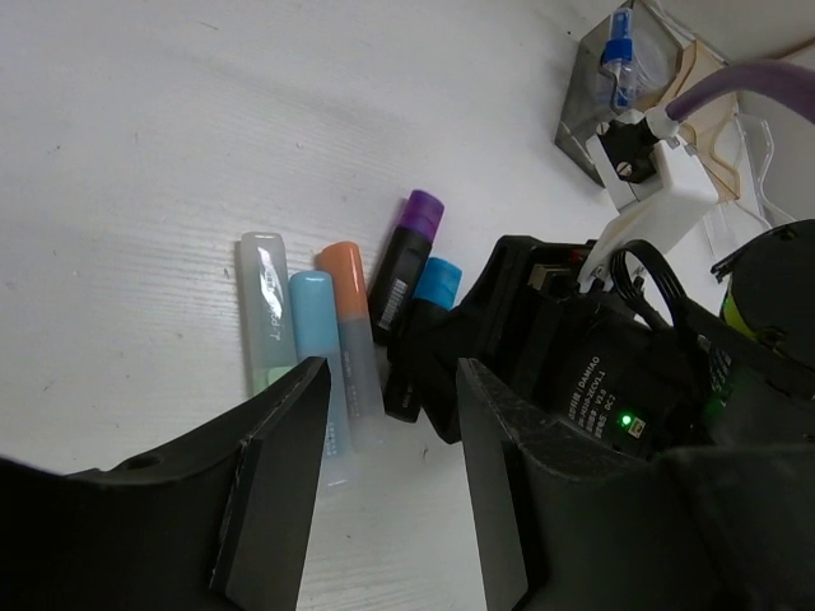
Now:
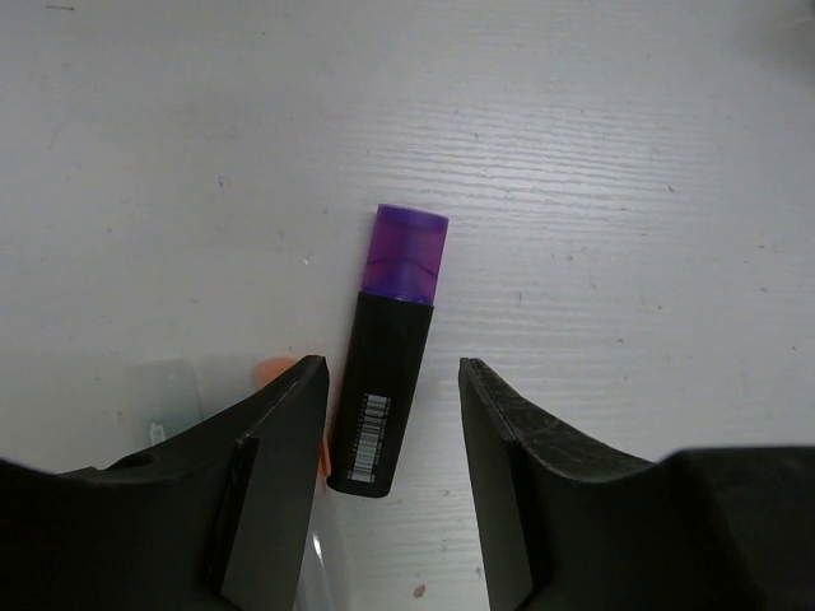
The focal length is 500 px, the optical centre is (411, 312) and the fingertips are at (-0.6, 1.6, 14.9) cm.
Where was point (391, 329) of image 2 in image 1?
[411, 247]
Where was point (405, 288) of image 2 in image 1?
[420, 229]
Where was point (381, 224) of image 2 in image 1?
[408, 196]
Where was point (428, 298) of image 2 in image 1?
[430, 239]
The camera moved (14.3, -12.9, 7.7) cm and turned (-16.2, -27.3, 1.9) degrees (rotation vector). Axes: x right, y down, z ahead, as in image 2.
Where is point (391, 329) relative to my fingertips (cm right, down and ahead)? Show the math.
Match in image 1: (411, 247)
Lens distortion: small
Corrected for the turn = (411, 247) rotated by (16.2, 27.3, -1.9) degrees = (677, 66)
Parallax in x = 677 - 391 = 286 px
Pixels from centre = 677 - 411 = 266 px
Depth = (focal length * move right - pixels from centre * move ahead) / parallax = (500 * 14.3 - 266 * 7.7) / 286 = (7150 - 2048.2) / 286 = 5101.8 / 286 = 17.8 cm
Right of the camera = (x - centre x) * depth / focal length = (391 - 411) * 17.8 / 500 = -0.7 cm
Down from the camera = (y - centre y) * depth / focal length = (329 - 312) * 17.8 / 500 = 0.6 cm
Offset = (right, down, depth) - fingertips = (-0.7, 0.6, 17.8) - (-0.6, 1.6, 14.9) = (-0.1, -1.0, 2.9) cm
Between the fingers? no
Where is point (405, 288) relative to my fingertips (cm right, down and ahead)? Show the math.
Match in image 1: (420, 229)
Lens distortion: small
Corrected for the turn = (420, 229) rotated by (16.2, 27.3, -1.9) degrees = (691, 40)
Parallax in x = 691 - 405 = 286 px
Pixels from centre = 691 - 411 = 280 px
Depth = (focal length * move right - pixels from centre * move ahead) / parallax = (500 * 14.3 - 280 * 7.7) / 286 = (7150 - 2156) / 286 = 4994 / 286 = 17.5 cm
Right of the camera = (x - centre x) * depth / focal length = (405 - 411) * 17.5 / 500 = -0.2 cm
Down from the camera = (y - centre y) * depth / focal length = (288 - 312) * 17.5 / 500 = -0.8 cm
Offset = (right, down, depth) - fingertips = (-0.2, -0.8, 17.5) - (-0.6, 1.6, 14.9) = (0.4, -2.4, 2.6) cm
Between the fingers? no
